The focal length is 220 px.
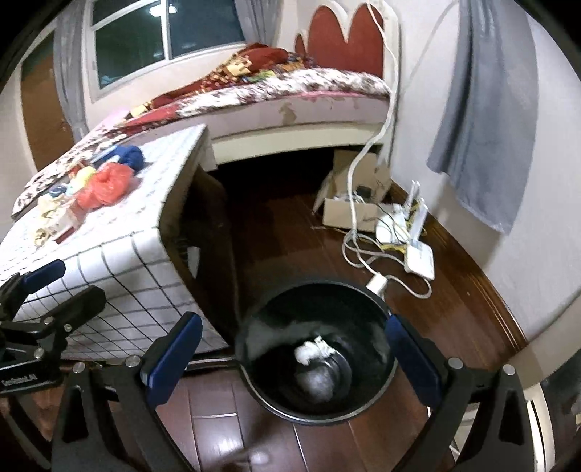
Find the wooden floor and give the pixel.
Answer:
(225, 446)

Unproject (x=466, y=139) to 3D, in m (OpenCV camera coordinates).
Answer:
(0.405, -0.261, 0.355)

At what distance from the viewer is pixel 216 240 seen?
2.246ft

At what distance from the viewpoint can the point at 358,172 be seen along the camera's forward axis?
901 millimetres

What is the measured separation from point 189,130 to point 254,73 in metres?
0.98

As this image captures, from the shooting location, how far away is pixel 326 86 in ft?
2.05

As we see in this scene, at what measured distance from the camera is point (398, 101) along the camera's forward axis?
2.279 ft

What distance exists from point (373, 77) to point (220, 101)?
22.27 inches

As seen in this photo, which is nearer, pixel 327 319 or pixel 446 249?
pixel 327 319

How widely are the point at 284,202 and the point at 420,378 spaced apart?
94.5 cm

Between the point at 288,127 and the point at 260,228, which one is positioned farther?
the point at 260,228

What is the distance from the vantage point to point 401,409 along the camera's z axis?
0.37 meters

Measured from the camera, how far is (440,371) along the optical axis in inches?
2.30

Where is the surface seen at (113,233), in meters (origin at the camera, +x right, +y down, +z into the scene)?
(-0.187, -0.018, 0.176)

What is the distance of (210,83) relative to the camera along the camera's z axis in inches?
44.65

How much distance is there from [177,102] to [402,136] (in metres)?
0.88

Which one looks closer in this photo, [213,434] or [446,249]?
[213,434]

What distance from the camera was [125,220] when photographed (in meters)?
0.19
